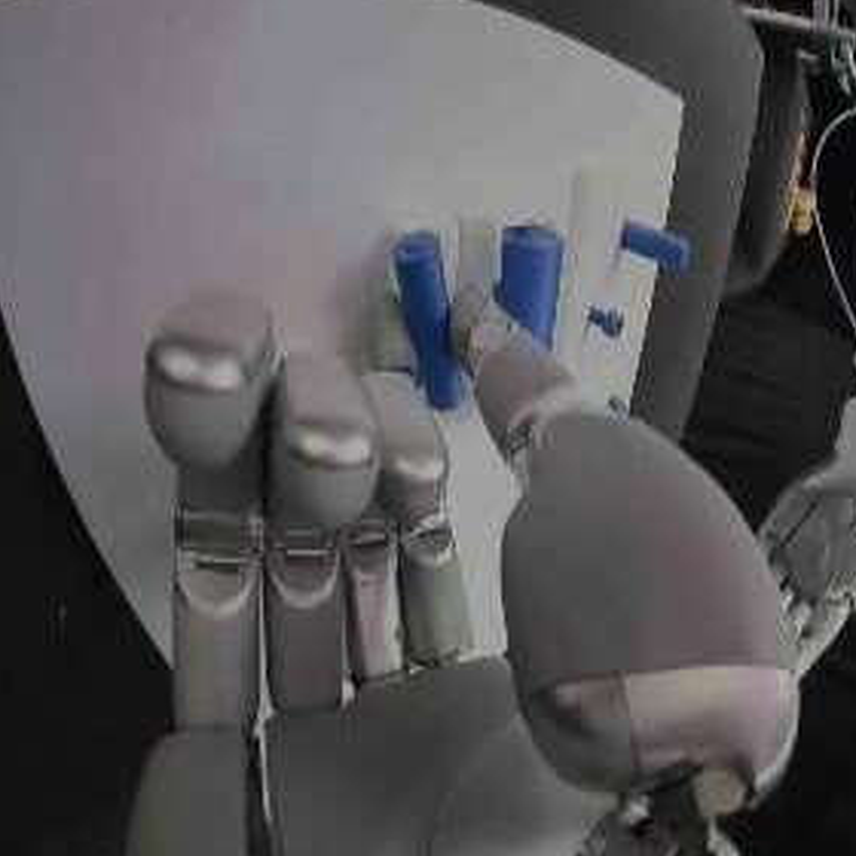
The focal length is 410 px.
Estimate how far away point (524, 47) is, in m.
0.136
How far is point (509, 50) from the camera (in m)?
0.132
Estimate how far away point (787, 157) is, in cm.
99.2
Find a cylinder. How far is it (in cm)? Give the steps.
Position in the image: (533, 270)
Endpoints: (499, 281), (560, 287)
Size in the image = sqrt((560 - 499)^2 + (287 - 281)^2) = 61 px
True size ≈ 2.4 cm
Distance from the camera = focal length * true size / size in the image = 410 * 2.4 / 61 = 16.1 cm
